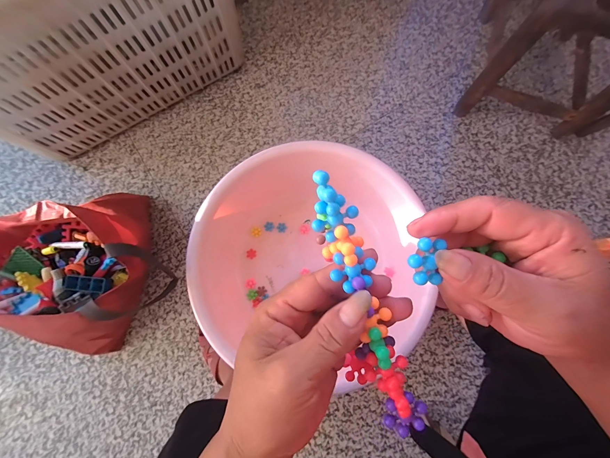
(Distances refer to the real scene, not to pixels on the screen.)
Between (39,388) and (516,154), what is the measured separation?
4.519ft

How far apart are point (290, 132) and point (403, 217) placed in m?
0.398

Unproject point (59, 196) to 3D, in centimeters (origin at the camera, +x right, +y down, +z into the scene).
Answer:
(-67.9, -8.9, 73.2)

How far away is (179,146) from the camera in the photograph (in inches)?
29.80

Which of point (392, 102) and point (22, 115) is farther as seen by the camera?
point (392, 102)

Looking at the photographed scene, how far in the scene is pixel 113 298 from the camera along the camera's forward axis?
42.4 centimetres

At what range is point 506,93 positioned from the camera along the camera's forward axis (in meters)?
0.651

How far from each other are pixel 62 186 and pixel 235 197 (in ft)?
1.806

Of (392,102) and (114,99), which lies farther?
(392,102)

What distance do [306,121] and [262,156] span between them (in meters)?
0.266

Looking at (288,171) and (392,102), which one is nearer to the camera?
(288,171)

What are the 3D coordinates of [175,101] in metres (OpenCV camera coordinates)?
(-0.371, -0.365, 0.757)

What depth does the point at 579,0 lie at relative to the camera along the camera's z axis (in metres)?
0.463

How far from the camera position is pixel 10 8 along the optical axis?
413mm

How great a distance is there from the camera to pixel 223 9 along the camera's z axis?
0.609m

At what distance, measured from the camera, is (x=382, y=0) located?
2.760ft

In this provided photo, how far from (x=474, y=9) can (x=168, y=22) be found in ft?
2.954

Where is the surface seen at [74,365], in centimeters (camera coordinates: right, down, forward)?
(-56.9, 33.8, 65.2)

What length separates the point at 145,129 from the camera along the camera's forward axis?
769 millimetres

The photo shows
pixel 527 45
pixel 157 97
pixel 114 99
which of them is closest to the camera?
pixel 527 45

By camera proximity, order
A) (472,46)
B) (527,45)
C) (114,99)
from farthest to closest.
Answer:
(472,46) > (114,99) > (527,45)

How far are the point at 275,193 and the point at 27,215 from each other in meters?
0.461

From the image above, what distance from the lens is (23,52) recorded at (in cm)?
46.6
